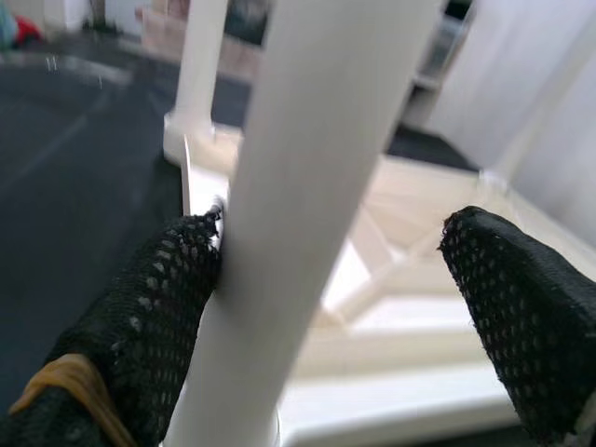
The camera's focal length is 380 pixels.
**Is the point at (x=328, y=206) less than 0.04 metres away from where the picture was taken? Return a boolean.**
false

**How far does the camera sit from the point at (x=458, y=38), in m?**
0.843 metres

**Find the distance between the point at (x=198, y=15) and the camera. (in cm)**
31.4 centimetres

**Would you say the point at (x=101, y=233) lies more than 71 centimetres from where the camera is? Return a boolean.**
false

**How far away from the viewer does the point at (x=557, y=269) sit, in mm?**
67 millimetres

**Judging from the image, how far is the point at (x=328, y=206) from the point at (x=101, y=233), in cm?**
26.0 centimetres

